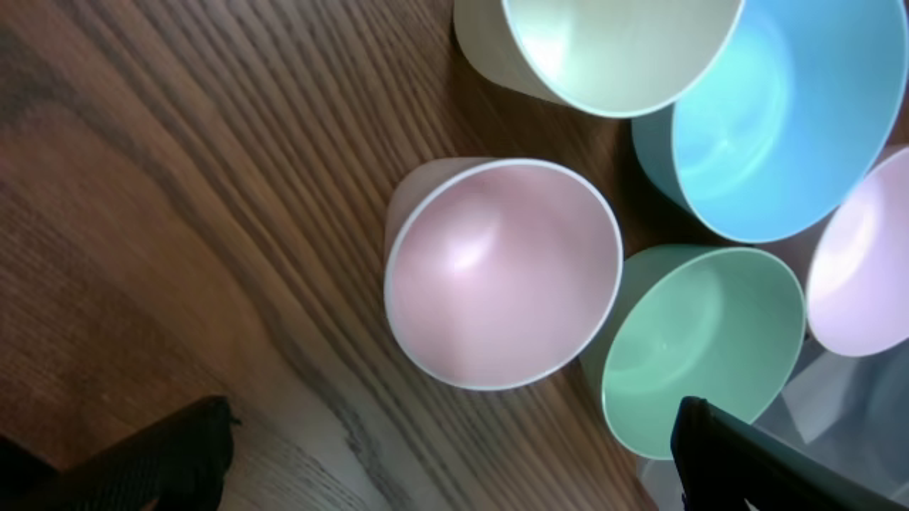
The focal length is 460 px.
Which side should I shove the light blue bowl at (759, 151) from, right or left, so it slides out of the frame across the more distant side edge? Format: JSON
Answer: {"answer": "right"}
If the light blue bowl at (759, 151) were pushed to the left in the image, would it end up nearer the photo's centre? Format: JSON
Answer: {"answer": "yes"}
